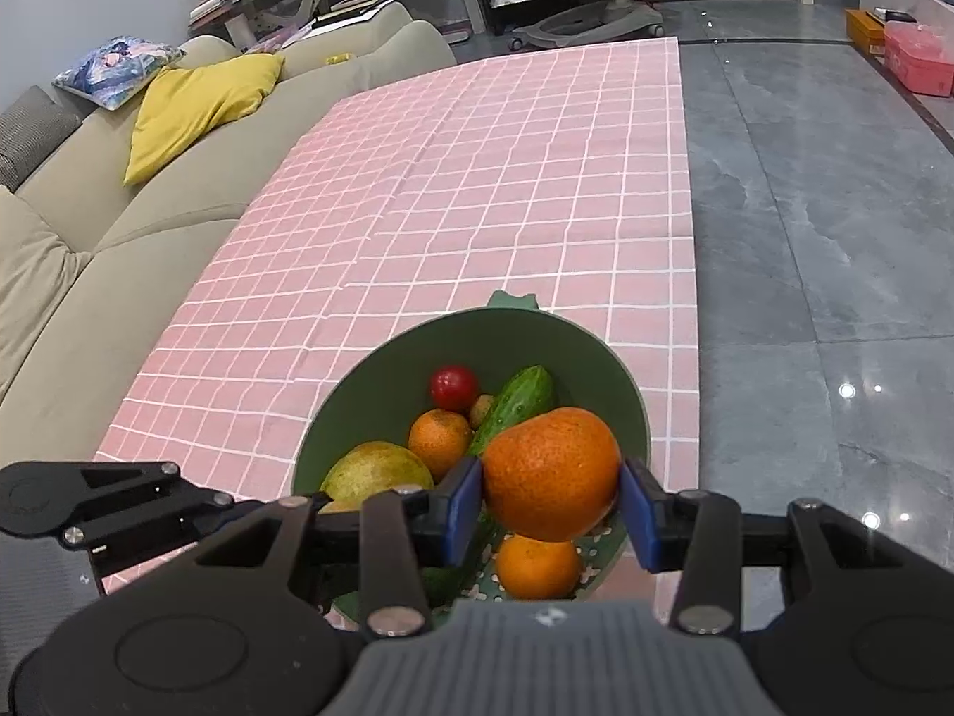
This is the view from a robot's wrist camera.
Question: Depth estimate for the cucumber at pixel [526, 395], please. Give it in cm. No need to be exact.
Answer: That's 31 cm.

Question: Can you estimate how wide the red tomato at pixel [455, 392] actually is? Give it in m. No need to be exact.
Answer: Looks like 0.03 m.

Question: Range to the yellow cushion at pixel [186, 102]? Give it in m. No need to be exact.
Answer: The camera is 1.05 m from the yellow cushion at pixel [186, 102].

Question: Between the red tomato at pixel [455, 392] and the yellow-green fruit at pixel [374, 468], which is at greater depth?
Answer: The red tomato, by depth.

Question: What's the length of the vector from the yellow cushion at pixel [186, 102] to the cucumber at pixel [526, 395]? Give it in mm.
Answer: Best guess: 1384 mm.

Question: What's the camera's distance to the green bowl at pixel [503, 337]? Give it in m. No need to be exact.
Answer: The camera is 0.32 m from the green bowl at pixel [503, 337].

